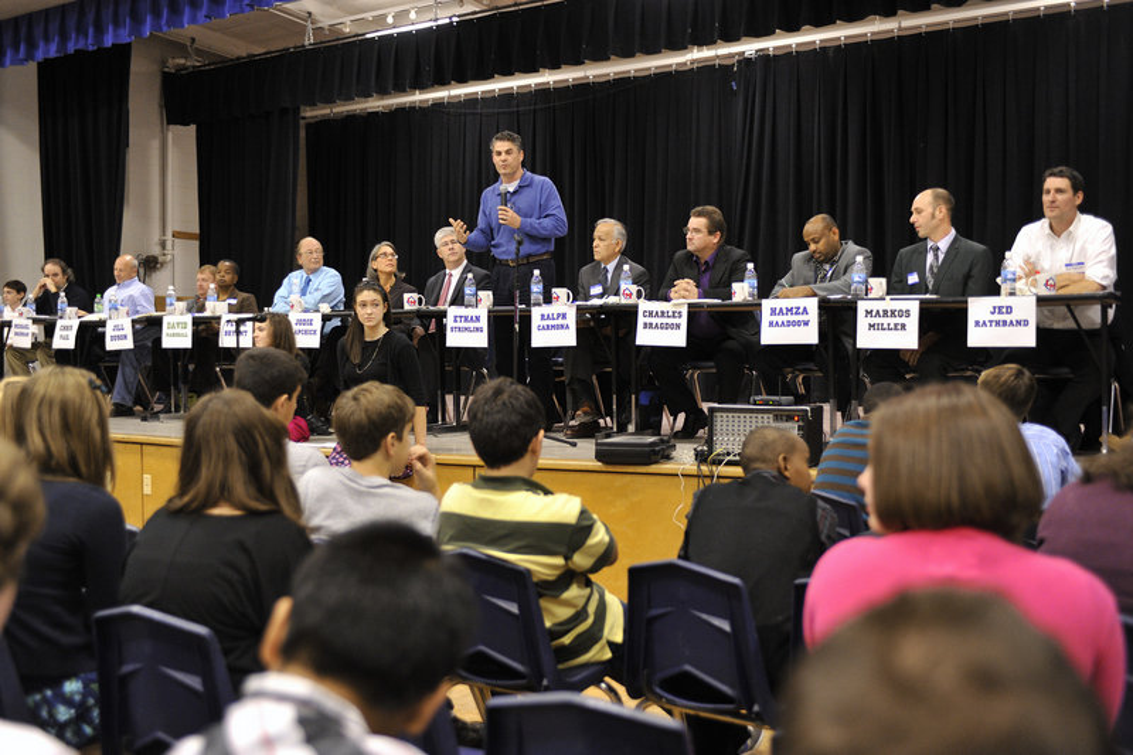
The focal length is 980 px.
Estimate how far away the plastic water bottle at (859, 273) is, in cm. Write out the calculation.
Edge pixels: (858, 254), (858, 298)
Real size ≈ 19.9 cm
Size in the image = 298 − 254 = 44 px
Depth = focal length × real size / size in the image = 980 × 19.9 / 44 = 443.2 cm
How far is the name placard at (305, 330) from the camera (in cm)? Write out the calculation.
Edge pixels: (305, 312), (305, 348)
Real size ≈ 20.5 cm
Size in the image = 348 − 312 = 36 px
Depth = focal length × real size / size in the image = 980 × 20.5 / 36 = 558.1 cm
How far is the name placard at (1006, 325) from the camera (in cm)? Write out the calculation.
Edge pixels: (966, 322), (1036, 322)
Real size ≈ 27.4 cm
Size in the image = 1036 − 966 = 70 px
Depth = focal length × real size / size in the image = 980 × 27.4 / 70 = 383.6 cm
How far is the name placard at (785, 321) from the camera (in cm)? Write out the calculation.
Edge pixels: (760, 321), (818, 321)
Real size ≈ 25.3 cm
Size in the image = 818 − 760 = 58 px
Depth = focal length × real size / size in the image = 980 × 25.3 / 58 = 427.5 cm
